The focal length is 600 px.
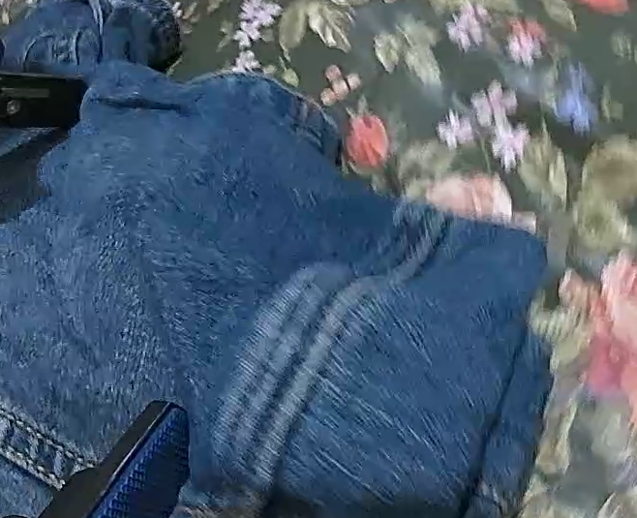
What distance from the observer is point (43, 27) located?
246 millimetres

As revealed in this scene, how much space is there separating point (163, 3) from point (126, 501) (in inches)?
8.74

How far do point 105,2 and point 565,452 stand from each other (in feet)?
0.84

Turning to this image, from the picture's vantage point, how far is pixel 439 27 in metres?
0.21

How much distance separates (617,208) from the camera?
0.594 feet

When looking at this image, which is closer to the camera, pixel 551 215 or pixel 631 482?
pixel 631 482

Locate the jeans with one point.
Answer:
(151, 272)

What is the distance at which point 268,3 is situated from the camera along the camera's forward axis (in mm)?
247

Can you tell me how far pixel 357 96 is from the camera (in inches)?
8.45

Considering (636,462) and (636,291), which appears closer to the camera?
(636,462)

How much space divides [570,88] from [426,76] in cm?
5.4

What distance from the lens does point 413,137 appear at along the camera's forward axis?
205mm

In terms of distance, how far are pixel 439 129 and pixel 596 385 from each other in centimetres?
10.3

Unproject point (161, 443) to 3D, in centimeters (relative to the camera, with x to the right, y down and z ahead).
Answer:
(-3.0, 3.3, 10.2)

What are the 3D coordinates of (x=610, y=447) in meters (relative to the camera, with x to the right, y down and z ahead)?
(0.081, 0.055, 0.149)

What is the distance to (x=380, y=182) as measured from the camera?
0.665 ft

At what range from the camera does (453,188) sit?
0.642 ft

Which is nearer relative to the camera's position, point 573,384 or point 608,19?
point 573,384

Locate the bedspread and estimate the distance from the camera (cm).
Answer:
(635,13), 22.3 cm
